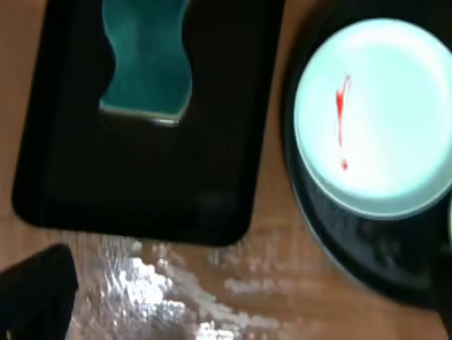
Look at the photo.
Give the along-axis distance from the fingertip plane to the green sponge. 23.8 cm
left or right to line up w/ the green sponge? left
